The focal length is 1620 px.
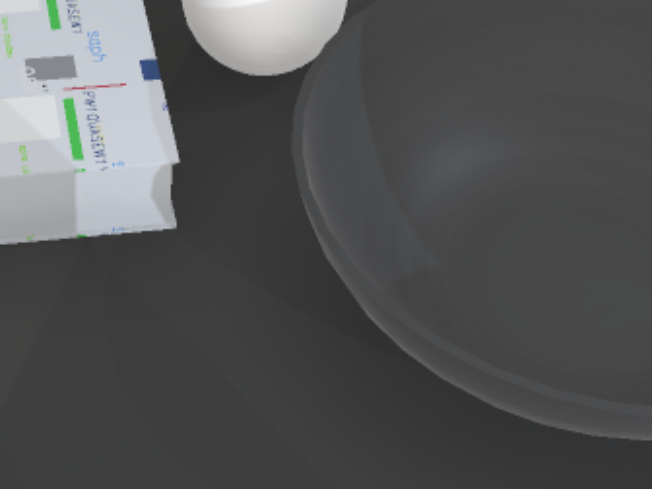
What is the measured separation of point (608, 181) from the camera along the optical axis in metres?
0.527

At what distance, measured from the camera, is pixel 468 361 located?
0.404 meters

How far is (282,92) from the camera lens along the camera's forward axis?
1.802 feet

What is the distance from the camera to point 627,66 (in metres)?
0.532
